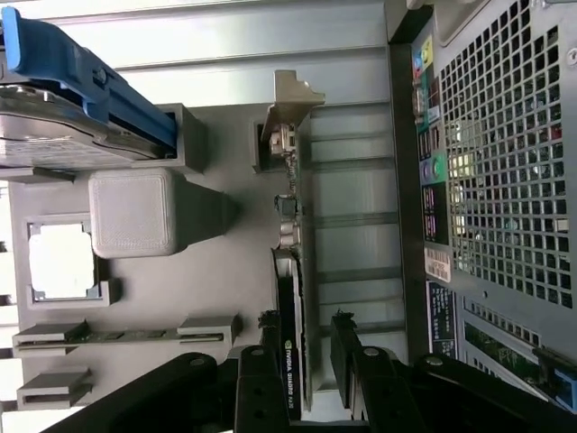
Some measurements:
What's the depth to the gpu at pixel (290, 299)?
17.8 cm
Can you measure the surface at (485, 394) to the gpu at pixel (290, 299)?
10.5 cm
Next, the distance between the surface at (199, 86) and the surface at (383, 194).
15.5 cm
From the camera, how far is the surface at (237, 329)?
25.5 cm
